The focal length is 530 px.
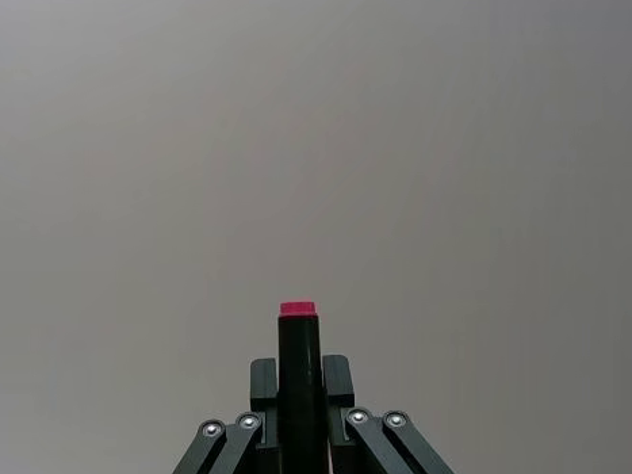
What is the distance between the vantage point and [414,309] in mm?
352

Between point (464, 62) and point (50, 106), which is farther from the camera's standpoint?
point (50, 106)

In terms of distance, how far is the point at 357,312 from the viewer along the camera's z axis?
367mm

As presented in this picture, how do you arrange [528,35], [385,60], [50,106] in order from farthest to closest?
[50,106]
[385,60]
[528,35]

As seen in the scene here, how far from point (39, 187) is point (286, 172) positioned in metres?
0.241

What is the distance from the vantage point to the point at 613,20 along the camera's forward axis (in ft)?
0.959

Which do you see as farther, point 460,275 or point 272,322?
point 272,322

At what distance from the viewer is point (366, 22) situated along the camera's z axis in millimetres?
344

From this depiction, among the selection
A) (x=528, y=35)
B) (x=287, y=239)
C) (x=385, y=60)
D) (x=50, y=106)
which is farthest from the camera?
(x=50, y=106)

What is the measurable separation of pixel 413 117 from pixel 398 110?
0.035ft

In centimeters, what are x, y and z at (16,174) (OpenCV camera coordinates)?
(-27.4, -5.8, 46.9)

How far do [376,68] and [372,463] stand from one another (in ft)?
0.889

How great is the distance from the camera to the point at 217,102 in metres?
0.391

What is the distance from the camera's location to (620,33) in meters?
0.291

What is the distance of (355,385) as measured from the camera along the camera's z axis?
37.3 cm

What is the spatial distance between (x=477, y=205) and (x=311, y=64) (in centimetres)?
14.4

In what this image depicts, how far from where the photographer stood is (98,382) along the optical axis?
0.464m

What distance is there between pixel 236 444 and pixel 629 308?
25.7cm

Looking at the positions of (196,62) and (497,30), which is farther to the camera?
(196,62)

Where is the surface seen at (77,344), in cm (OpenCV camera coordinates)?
(-21.3, 9.6, 46.7)

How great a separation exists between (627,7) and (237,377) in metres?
0.346

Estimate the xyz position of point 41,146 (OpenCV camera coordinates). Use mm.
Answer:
(-244, -80, 455)

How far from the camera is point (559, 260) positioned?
316 mm
